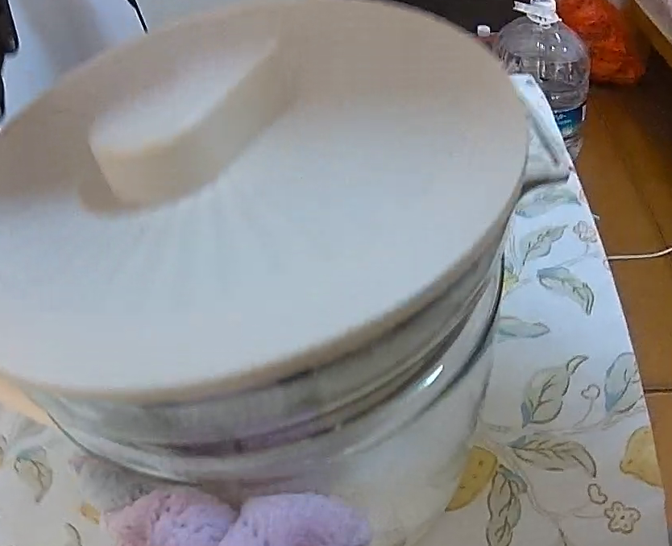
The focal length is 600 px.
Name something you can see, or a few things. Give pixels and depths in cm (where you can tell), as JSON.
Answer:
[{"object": "glass jar", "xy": [293, 413]}, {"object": "lemon-print tablecloth", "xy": [558, 413], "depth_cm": 26.3}]

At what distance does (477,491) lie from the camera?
0.799 ft

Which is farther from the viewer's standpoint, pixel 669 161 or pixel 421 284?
pixel 669 161

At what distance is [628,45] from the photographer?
154.3 cm

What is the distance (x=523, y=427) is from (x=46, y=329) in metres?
0.22

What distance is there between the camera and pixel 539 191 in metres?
0.36

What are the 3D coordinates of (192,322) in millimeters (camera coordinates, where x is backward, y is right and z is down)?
(-103, -25, 8)

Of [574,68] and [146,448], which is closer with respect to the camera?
[146,448]

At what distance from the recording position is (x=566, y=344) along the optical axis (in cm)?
28.8

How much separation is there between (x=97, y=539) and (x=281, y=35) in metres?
0.23

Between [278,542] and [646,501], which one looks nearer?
[278,542]

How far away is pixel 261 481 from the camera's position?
127mm

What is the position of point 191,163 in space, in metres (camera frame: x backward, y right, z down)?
(-0.125, -0.030, -0.024)

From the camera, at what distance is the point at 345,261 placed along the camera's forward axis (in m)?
0.11

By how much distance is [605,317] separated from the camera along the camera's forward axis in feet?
0.97

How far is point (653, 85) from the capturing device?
63.88 inches

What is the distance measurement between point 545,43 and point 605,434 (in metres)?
1.20

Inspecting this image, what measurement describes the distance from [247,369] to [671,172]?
1.57 metres
